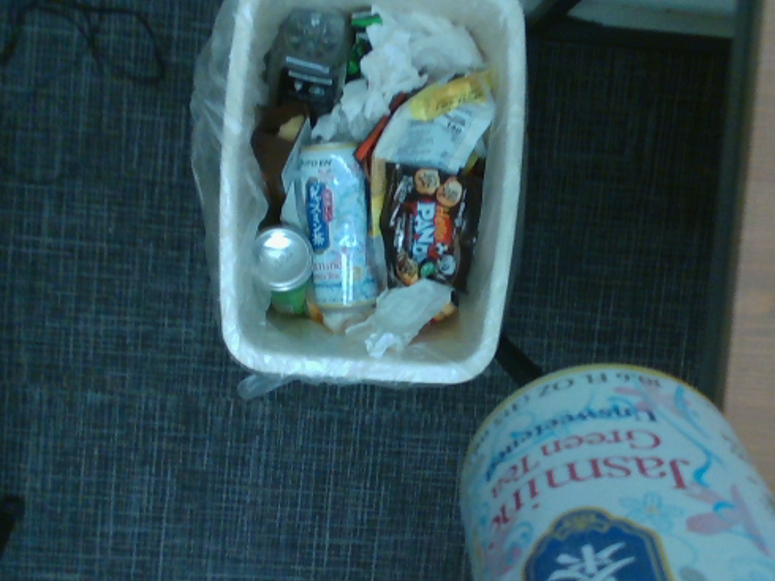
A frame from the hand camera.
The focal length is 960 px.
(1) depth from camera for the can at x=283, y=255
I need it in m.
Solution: Maybe 0.694 metres.
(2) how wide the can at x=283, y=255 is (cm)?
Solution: I'd say 4.0 centimetres.
